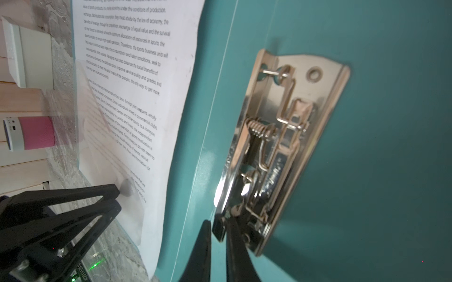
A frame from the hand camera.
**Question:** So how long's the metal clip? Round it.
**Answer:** 3in.

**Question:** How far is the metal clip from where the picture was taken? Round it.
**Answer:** 3in.

